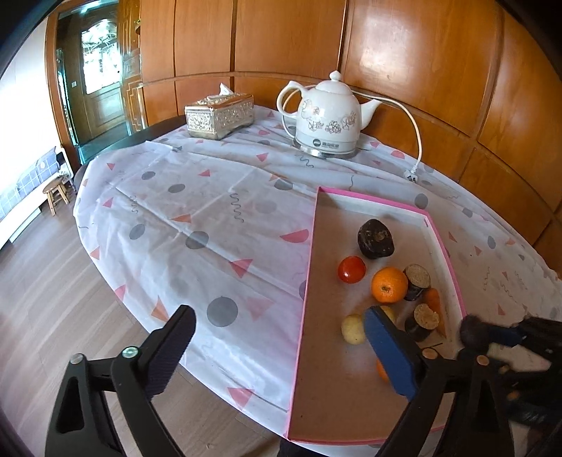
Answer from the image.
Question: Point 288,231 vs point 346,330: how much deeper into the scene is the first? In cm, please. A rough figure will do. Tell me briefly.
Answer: I'd say 10 centimetres.

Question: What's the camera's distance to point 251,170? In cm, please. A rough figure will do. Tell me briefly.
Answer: Close to 36 centimetres.

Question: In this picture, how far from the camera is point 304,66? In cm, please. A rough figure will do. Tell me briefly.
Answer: Somewhere near 45 centimetres.

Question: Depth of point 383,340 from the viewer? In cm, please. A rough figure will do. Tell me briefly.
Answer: 8 centimetres, roughly.

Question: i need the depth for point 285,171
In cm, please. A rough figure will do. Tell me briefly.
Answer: The camera is 38 centimetres from point 285,171.

